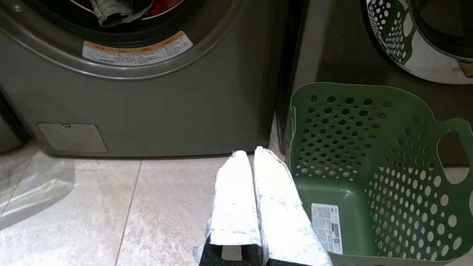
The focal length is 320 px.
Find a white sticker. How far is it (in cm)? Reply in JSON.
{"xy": [150, 55], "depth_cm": 69.1}
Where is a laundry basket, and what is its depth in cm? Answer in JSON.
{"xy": [388, 211], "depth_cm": 71.8}
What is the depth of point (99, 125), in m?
0.818
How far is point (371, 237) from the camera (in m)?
0.778
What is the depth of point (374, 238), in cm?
76.8
